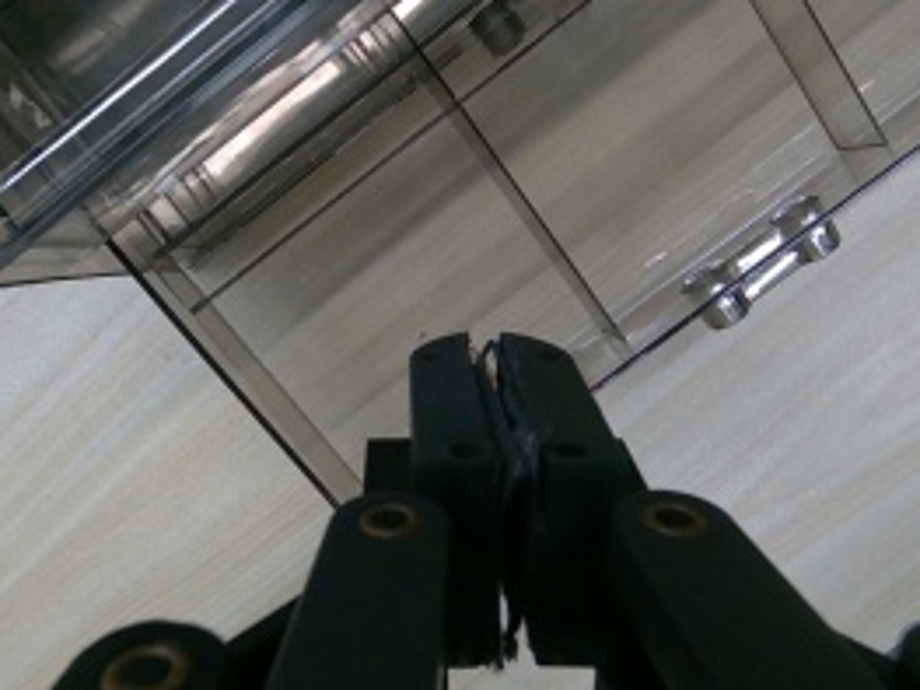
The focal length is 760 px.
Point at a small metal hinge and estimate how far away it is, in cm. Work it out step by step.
Pixel: (795, 243)
Endpoints: (700, 309), (821, 219)
Apparent size = sqrt((821 - 700)^2 + (309 - 219)^2) = 151 px
Real size: about 3.3 cm
Distance from the camera = focal length * real size / apparent size = 760 * 3.3 / 151 = 16.6 cm
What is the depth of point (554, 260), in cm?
21.8
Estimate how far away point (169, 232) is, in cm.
21.1
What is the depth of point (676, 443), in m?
0.226
